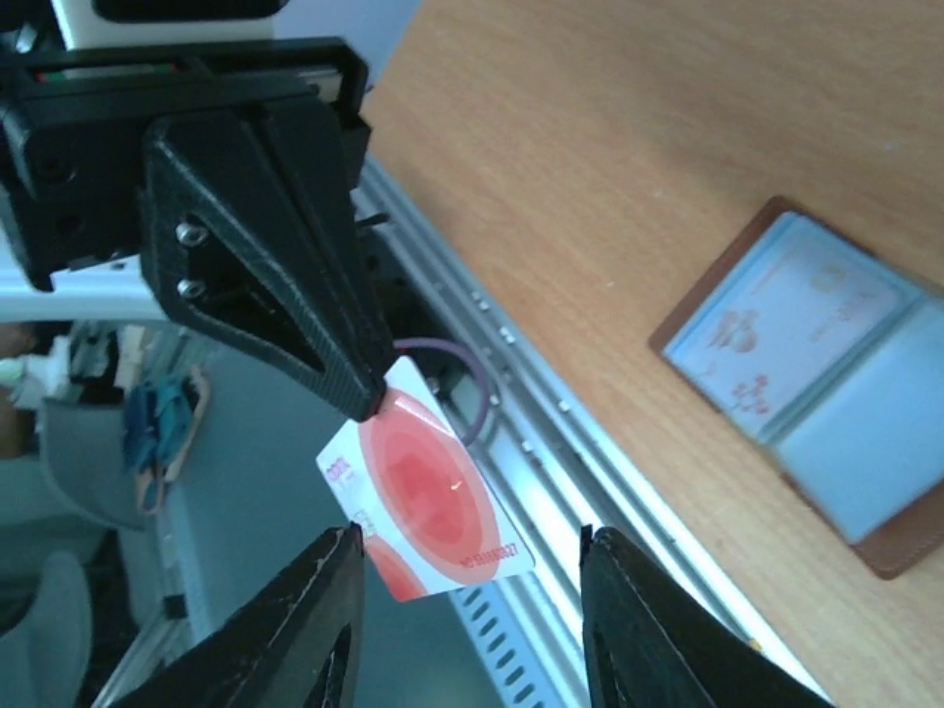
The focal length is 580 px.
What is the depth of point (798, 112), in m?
0.299
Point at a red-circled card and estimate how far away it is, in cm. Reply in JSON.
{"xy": [401, 475], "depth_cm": 15.0}
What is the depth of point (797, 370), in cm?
27.0
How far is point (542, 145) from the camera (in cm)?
42.2
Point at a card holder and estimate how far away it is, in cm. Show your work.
Position in the image: (801, 338)
Opposite edges: (769, 456), (933, 294)
Size in the image = √((933 − 769)² + (456 − 294)²) = 231 px
Actual size ≈ 9.9 cm
Depth = focal length × actual size ÷ size in the image = 580 × 9.9 ÷ 231 = 24.9 cm
